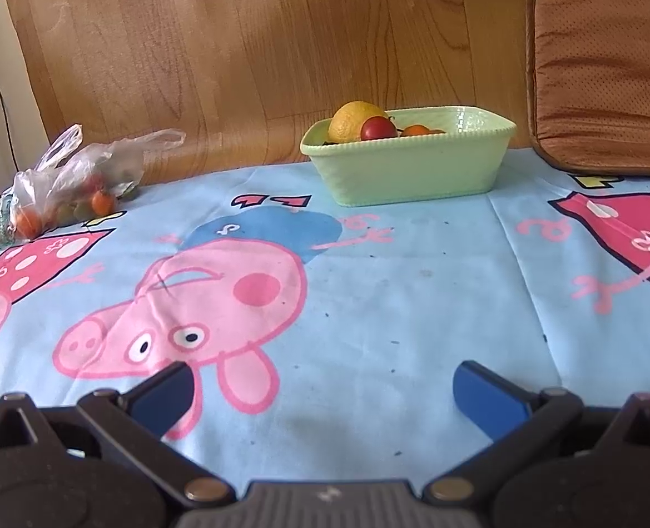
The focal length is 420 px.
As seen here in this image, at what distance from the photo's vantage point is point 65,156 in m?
0.443

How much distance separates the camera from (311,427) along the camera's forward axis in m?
0.147

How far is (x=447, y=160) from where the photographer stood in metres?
0.286

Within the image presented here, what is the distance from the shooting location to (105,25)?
0.457 meters

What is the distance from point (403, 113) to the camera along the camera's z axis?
1.373 ft

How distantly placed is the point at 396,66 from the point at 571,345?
397mm

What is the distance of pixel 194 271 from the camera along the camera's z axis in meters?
0.270

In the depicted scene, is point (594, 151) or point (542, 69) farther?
point (542, 69)

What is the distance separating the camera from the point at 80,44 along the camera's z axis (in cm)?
47.7

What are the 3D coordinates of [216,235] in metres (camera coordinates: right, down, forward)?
(-0.084, -0.022, 0.316)

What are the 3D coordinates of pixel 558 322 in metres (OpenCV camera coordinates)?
(0.107, 0.026, 0.167)

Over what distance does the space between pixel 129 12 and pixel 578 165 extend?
572 millimetres

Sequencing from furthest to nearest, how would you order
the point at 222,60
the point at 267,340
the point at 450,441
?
the point at 222,60 > the point at 267,340 > the point at 450,441

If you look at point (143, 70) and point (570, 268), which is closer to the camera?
point (570, 268)

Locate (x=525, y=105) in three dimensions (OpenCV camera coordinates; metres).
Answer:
(0.241, -0.191, 0.432)

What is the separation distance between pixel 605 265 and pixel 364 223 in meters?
0.164

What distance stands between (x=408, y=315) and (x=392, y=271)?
4.1cm

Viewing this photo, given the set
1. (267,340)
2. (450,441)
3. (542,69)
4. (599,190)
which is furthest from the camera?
(542,69)

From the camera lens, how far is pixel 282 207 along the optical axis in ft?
1.122

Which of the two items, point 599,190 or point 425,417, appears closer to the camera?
point 425,417

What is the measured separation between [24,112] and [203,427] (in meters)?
0.713

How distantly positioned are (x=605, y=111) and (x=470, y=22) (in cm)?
19.4

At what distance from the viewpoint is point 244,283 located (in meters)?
0.247
